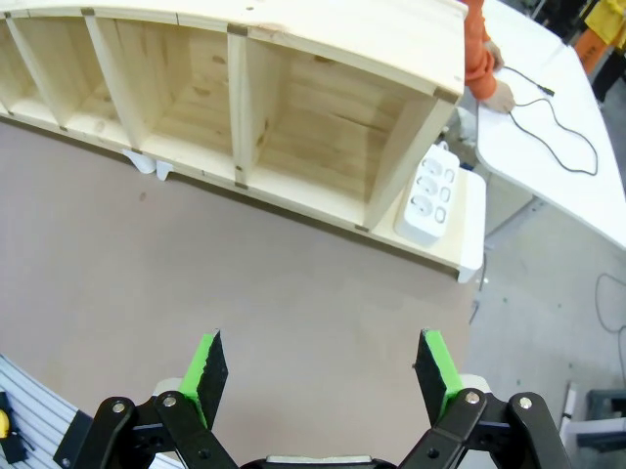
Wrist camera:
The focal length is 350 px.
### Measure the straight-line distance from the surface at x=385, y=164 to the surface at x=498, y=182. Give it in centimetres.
Just about 168.1cm.

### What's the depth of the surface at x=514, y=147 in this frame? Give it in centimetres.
Approximately 77.4cm.

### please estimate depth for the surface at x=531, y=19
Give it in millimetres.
Close to 3195mm.

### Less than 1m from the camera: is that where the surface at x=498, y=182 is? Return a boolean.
false

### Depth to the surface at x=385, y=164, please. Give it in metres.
That's 0.484m.

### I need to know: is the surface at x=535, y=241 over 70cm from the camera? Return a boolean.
true

